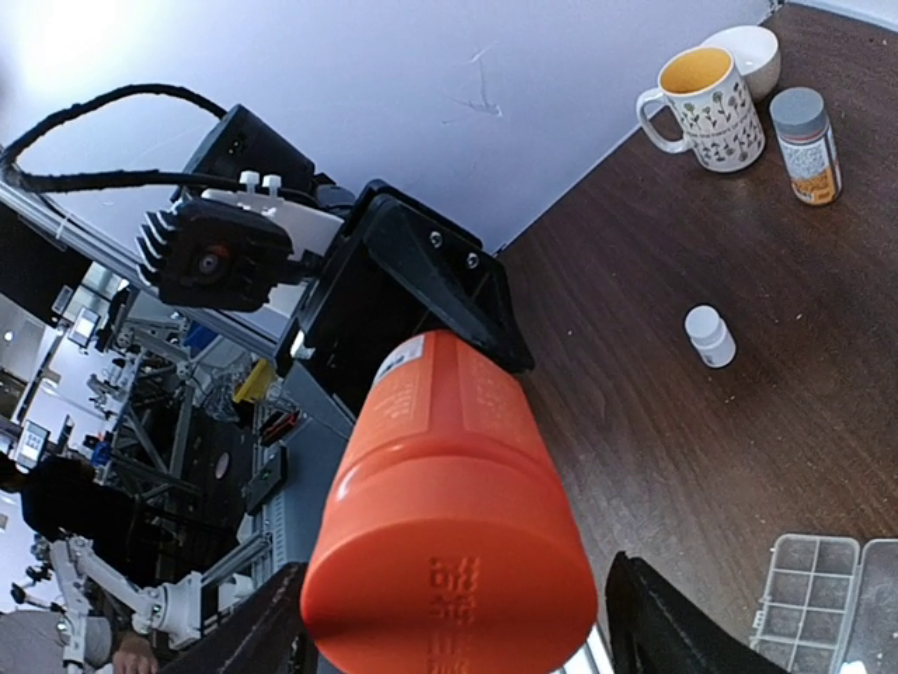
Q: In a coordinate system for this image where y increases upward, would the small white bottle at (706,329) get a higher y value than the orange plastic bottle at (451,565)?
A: yes
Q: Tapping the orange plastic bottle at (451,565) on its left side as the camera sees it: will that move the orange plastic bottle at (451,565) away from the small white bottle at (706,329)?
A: no
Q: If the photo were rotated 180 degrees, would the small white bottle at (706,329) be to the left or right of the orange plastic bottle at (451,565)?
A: left
